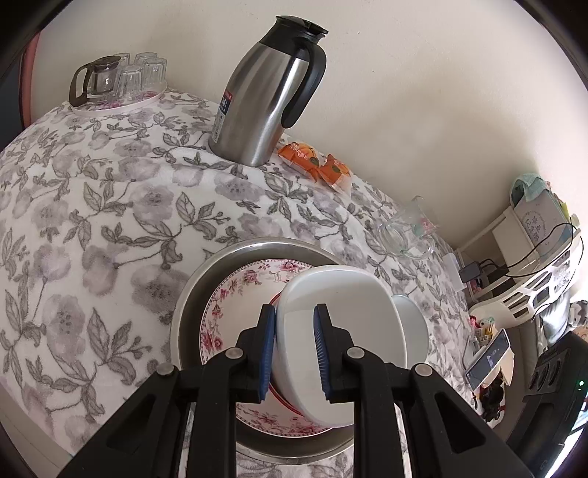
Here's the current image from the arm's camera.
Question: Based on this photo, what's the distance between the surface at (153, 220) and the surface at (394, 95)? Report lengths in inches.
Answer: About 21.8 inches

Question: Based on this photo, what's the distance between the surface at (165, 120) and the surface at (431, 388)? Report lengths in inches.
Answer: About 20.8 inches

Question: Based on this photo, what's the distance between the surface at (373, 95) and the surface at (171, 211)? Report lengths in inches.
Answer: About 19.4 inches

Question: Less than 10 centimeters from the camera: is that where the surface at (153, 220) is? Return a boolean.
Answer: False

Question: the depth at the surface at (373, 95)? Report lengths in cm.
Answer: About 41.2 centimeters

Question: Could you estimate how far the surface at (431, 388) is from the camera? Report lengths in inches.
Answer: About 2.2 inches

